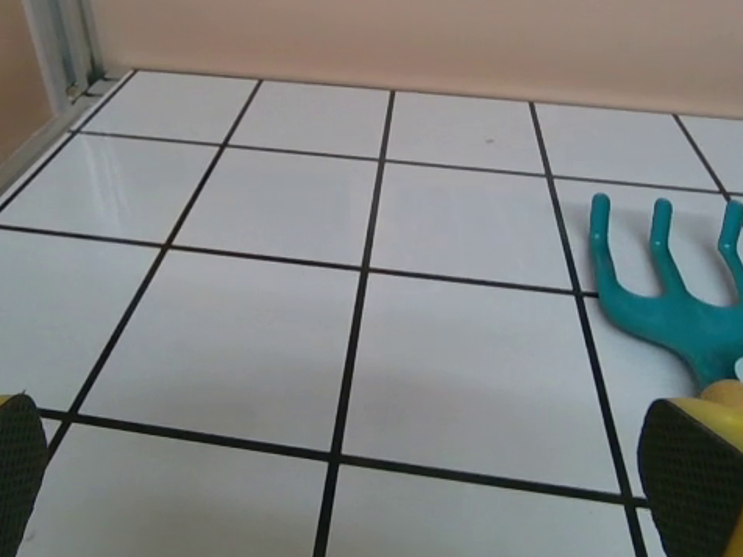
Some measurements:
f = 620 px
> I need to center on the garden fork at (671, 294). Shift left or right? Answer in JSON.
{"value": "right"}
> What is the projected distance from the fingertips to the garden fork at (671, 294) along the approach direction, in mm? A rough figure will do. Answer in JSON.
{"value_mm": 162}
